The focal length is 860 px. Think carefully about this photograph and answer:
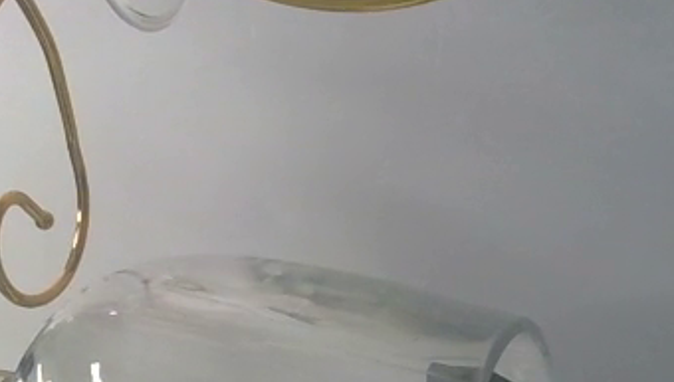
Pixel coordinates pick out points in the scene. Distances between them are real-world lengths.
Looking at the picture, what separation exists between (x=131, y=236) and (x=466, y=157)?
9.71 inches

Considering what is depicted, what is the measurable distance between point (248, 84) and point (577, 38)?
0.19 m

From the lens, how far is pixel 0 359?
0.69m

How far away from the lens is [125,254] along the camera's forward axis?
623mm

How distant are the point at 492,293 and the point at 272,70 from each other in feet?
0.63

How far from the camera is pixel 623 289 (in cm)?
52.4

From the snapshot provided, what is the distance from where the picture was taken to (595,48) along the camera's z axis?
0.47 metres

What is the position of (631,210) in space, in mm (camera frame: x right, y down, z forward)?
(156, 12, 504)

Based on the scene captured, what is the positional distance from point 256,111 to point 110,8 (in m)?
0.12

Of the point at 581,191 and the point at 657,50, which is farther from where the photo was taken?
the point at 581,191

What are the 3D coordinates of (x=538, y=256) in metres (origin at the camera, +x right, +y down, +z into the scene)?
(0.114, 0.039, 0.531)

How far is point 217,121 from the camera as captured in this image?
55.5cm

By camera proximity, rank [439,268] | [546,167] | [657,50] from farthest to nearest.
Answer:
[439,268]
[546,167]
[657,50]

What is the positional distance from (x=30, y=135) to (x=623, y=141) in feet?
1.28

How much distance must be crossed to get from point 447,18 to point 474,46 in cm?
2.1

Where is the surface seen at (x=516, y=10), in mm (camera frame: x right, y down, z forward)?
(89, -92, 477)

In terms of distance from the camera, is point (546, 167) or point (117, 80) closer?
point (546, 167)

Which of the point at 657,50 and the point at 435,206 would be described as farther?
the point at 435,206

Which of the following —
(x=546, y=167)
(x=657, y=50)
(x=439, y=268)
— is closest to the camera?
(x=657, y=50)

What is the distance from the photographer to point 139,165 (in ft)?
1.92

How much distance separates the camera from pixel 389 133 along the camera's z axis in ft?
1.72

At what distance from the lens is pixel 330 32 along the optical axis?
0.51 meters

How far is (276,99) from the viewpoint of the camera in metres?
0.54
